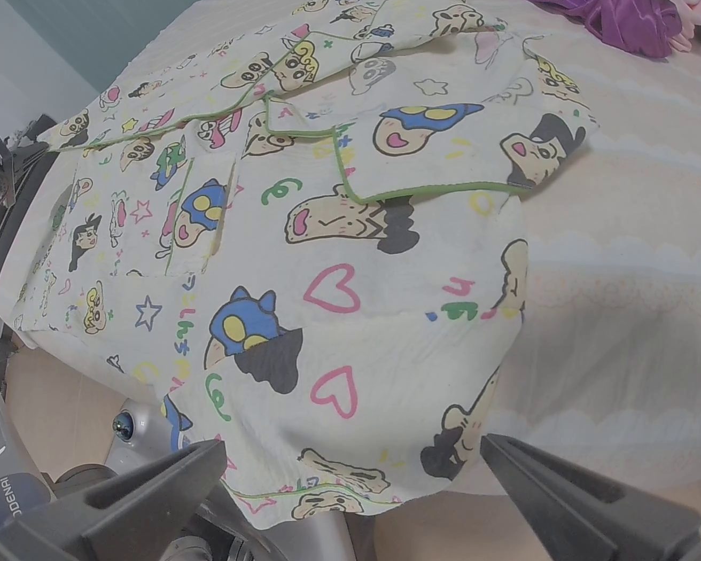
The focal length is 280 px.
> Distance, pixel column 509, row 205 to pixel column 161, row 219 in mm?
217 mm.
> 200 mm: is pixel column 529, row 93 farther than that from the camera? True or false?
False.
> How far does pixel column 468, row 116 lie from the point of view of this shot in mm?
121 mm.
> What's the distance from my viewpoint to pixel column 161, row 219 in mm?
180 mm.
